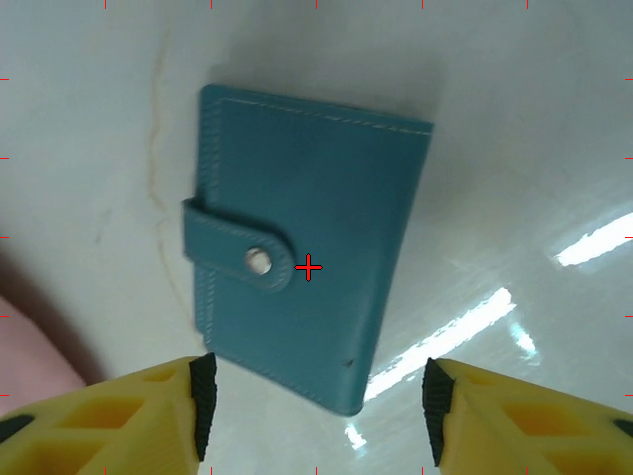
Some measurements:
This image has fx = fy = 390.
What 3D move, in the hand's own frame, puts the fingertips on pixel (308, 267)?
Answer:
Looks like 4 millimetres to the left, 8 millimetres up and 38 millimetres forward.
